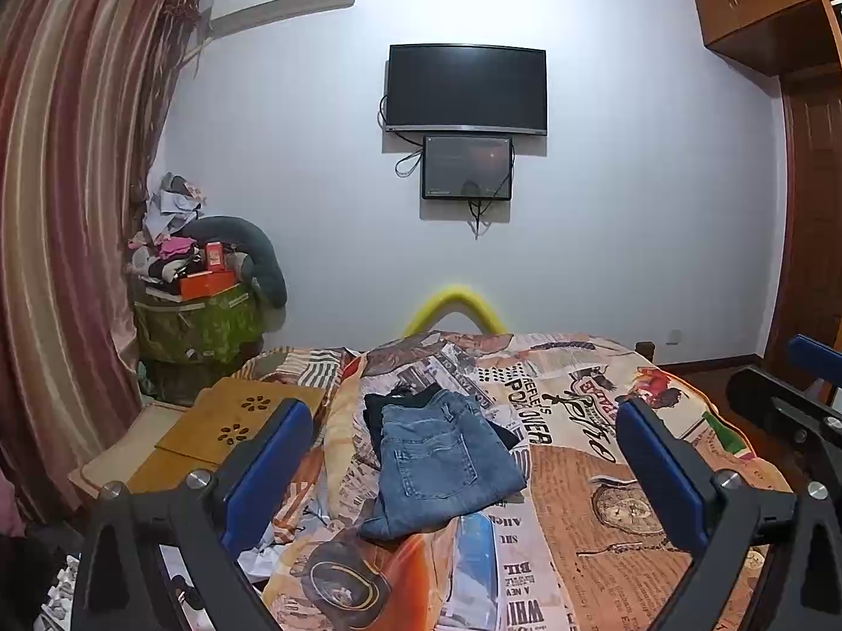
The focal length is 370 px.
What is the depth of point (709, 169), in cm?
163.8
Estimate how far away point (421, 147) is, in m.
1.565
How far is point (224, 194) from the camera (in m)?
1.538
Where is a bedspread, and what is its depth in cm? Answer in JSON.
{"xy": [611, 510], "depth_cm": 44.1}
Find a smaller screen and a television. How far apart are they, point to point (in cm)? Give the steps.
Smaller screen: at (467, 167), depth ≈ 153.3 cm
Television: at (466, 87), depth ≈ 144.7 cm
Offset across the image ≈ 37.4 cm
Depth offset = 153.3 - 144.7 = 8.6 cm
Distance = √(offset across the image² + depth offset²) = √(37.4² + 8.6²) = 38.4 cm
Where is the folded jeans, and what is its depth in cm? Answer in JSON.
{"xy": [448, 465], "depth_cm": 52.0}
